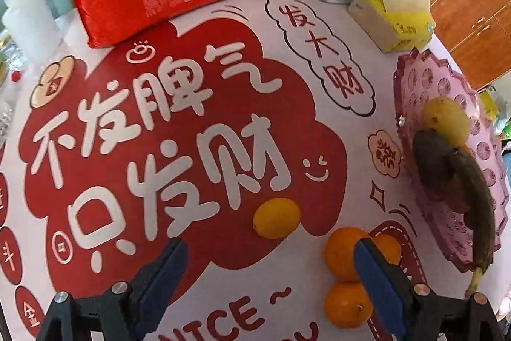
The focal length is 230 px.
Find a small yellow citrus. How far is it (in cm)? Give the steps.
Pixel: (276, 217)
Edges: (252, 218), (300, 218)
Apparent size = 300 - 252 = 48 px
Physical size ~ 3.6 cm
Depth = focal length * physical size / apparent size = 230 * 3.6 / 48 = 17.2 cm
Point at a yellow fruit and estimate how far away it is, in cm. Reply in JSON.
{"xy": [445, 117], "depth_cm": 20.4}
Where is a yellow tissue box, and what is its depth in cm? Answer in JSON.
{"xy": [394, 21], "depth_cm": 24.1}
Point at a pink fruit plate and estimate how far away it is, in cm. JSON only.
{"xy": [431, 73], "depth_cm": 23.1}
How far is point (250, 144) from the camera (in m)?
0.204
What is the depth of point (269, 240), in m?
0.189
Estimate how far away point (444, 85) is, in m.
0.242
